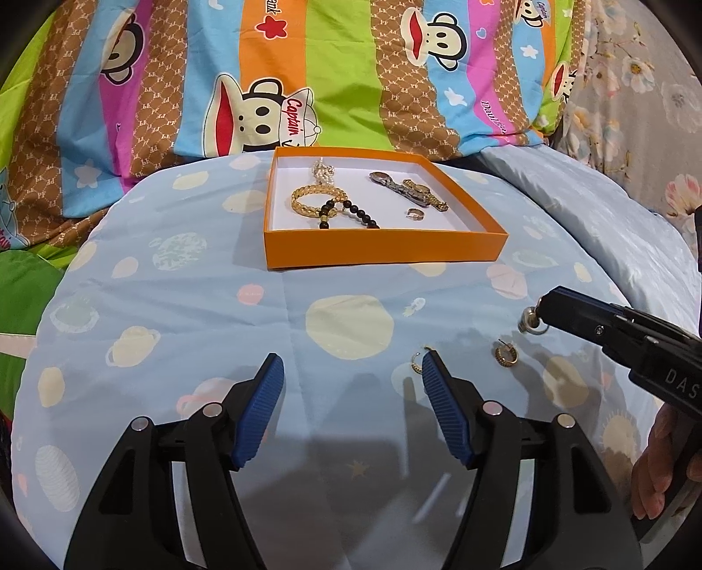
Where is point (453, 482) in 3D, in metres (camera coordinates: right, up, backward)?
(0.052, -0.099, -0.102)

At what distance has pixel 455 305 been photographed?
18.6 cm

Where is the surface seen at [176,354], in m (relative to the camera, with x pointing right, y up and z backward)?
(-0.105, -0.042, -0.134)

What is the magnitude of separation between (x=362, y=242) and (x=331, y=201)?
2.85 inches

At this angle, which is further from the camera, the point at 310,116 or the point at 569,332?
the point at 310,116

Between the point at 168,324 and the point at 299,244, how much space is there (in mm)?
106

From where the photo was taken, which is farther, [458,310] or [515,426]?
[458,310]

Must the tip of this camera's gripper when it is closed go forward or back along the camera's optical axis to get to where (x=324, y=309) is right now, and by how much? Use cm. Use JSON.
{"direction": "forward", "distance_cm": 4.2}

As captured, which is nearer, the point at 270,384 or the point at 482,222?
the point at 270,384

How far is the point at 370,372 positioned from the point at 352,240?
0.293 ft

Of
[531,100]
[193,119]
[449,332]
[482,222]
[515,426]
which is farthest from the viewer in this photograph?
[531,100]

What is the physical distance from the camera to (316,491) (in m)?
0.096

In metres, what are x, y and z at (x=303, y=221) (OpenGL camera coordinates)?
(-0.043, 0.058, -0.238)

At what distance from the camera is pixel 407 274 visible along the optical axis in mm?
204

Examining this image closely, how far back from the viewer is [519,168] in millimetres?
407

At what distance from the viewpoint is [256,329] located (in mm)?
155

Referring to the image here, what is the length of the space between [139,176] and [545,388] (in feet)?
2.091

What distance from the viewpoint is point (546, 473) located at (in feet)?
0.157

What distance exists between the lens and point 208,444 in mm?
57

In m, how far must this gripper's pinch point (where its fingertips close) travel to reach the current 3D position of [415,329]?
0.057

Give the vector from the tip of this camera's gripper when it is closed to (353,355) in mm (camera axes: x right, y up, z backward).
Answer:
(2, -6, -20)

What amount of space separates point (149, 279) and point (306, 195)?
17.8 centimetres

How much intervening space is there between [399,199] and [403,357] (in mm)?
202

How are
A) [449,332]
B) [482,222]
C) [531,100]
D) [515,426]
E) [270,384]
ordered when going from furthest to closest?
[531,100], [482,222], [449,332], [270,384], [515,426]

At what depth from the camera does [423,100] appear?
0.465 metres

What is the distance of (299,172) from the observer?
0.317 metres

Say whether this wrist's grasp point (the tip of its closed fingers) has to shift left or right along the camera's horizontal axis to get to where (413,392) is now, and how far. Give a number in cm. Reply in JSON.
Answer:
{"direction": "right", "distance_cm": 3.4}
